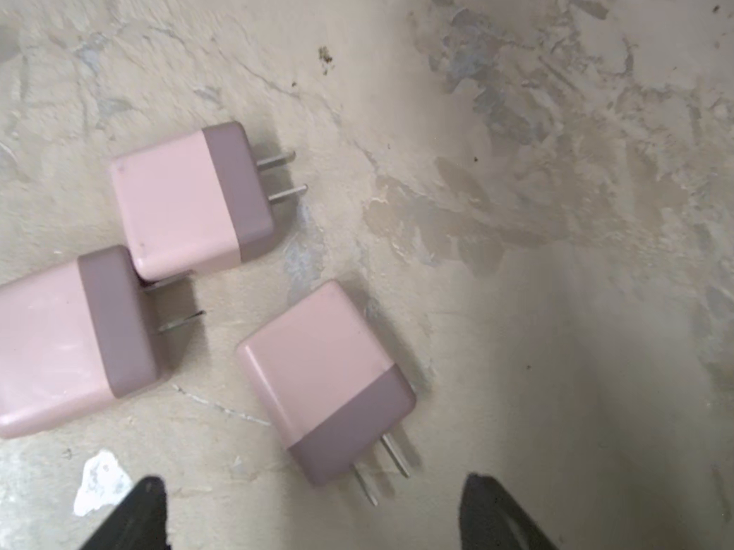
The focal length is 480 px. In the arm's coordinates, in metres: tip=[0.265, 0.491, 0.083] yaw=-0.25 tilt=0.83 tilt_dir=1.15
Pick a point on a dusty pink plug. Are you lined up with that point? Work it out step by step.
Dusty pink plug: pixel (333, 389)
Spot straight below the gripper: (281, 474)
Gap right in the image: about 0.012 m
Gap up in the image: about 0.024 m
Image right, in the arm's axes = (cos(yaw), sin(yaw)) = (cos(-0.25), sin(-0.25)) = (0.969, -0.247)
Image up, in the arm's axes = (-sin(yaw), cos(yaw)) = (0.247, 0.969)
Move = gap right * image right + gap up * image up = 0.012 * (0.969, -0.247) + 0.024 * (0.247, 0.969) = (0.018, 0.020) m
New position = tip + move = (0.265, 0.491) + (0.018, 0.020) = (0.283, 0.511) m
Distance to move = sqrt(0.018^2 + 0.020^2) = 0.027 m
Lined up (within 0.02 m)? 0.027 >= 0.02, so no
